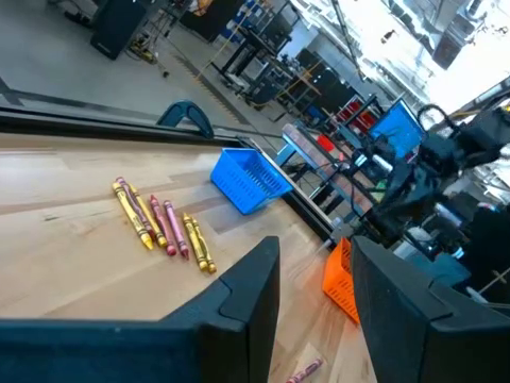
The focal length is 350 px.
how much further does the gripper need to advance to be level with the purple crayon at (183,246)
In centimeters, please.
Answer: 24.2
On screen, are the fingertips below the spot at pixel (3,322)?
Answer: No.
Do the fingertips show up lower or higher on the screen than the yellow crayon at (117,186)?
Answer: Lower.
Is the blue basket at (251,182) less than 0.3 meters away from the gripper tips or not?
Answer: No.
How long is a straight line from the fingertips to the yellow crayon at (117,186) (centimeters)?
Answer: 33.4
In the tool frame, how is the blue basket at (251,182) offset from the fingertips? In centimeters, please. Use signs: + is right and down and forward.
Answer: (-7.0, 11.3, 42.3)
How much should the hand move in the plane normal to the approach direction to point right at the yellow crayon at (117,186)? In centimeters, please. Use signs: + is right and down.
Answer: (-19.9, 6.5)
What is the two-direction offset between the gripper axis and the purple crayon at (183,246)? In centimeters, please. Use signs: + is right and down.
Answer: (-12.8, 12.9)
